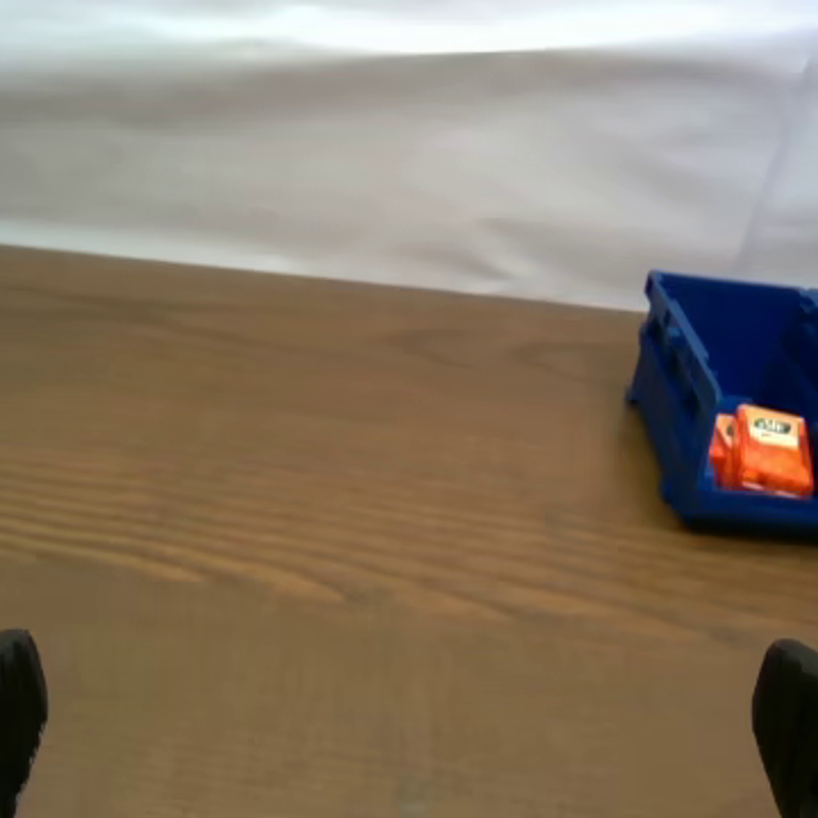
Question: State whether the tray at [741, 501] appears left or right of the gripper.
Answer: right

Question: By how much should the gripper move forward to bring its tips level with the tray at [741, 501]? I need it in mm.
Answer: 236 mm

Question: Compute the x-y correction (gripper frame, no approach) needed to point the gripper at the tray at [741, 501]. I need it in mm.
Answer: right: 157 mm and down: 122 mm

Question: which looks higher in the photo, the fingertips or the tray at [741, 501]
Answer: the tray at [741, 501]

